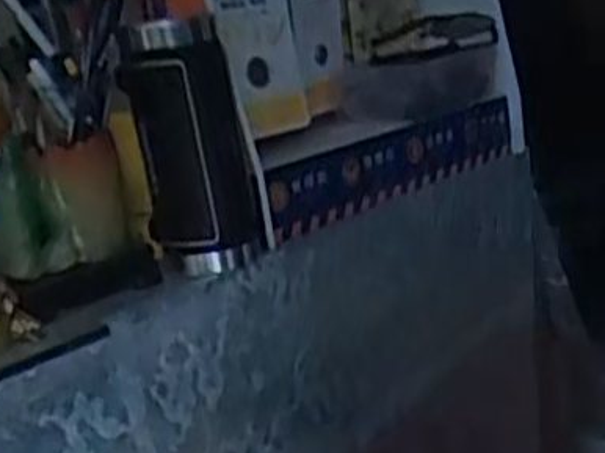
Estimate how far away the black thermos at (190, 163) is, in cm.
66.6
